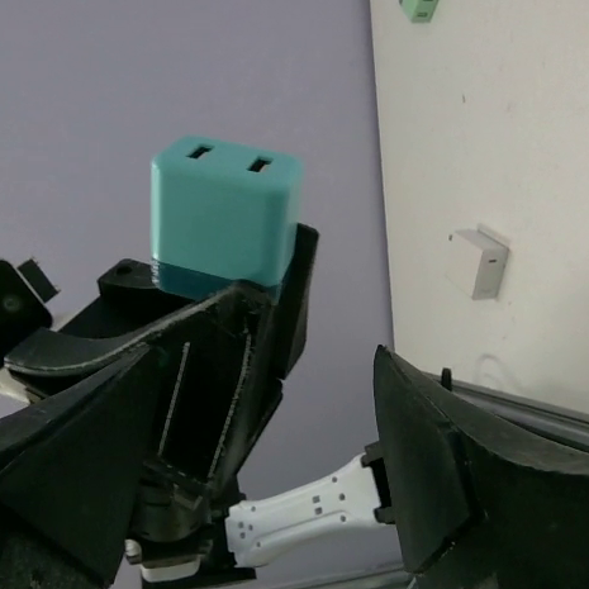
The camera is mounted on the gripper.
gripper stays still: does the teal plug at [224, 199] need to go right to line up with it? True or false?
True
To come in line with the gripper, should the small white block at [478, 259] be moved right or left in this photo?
Left
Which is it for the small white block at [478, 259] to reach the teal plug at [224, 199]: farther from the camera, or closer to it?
Closer
